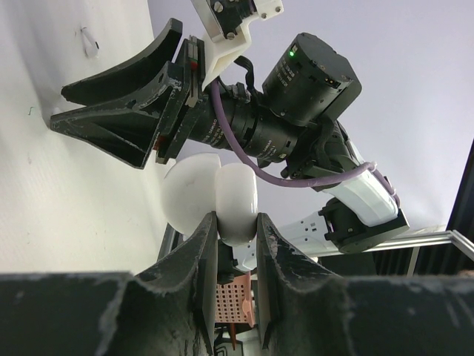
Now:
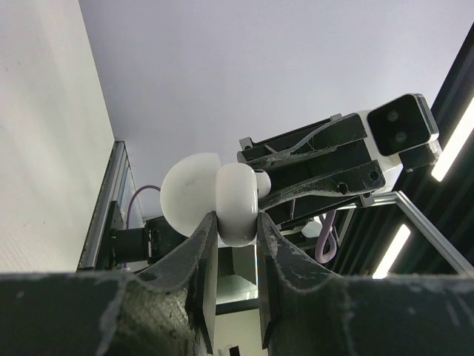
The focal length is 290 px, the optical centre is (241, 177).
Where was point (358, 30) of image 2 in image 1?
[384, 78]
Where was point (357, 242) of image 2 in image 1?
hidden
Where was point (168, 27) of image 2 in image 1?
hidden
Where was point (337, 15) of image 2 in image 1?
[363, 68]
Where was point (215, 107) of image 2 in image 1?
hidden
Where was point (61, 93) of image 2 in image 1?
hidden
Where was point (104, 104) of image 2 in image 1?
hidden
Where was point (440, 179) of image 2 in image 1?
out of view
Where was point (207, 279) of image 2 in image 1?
on the gripper
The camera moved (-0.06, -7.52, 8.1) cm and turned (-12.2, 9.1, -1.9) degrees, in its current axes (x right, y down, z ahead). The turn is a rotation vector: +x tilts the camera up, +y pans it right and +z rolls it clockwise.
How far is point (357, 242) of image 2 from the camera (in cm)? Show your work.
Same point in image 1: hidden, so can't triangulate
Estimated depth ~ 305.4 cm
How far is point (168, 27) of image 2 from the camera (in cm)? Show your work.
Same point in image 1: hidden, so can't triangulate
Estimated depth ~ 60.8 cm
